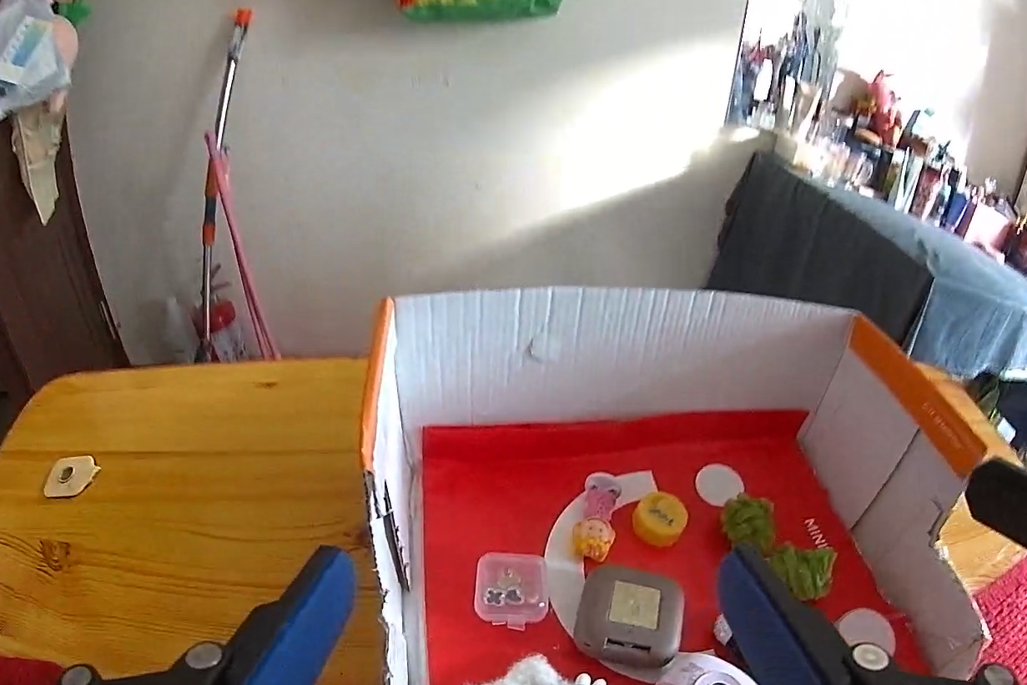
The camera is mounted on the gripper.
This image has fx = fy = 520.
yellow cap in frame ... yes
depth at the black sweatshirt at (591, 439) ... can't see any black sweatshirt
grey case pixel ... (629, 615)
the wooden table at (185, 469) distance to camera ... 11.0 in
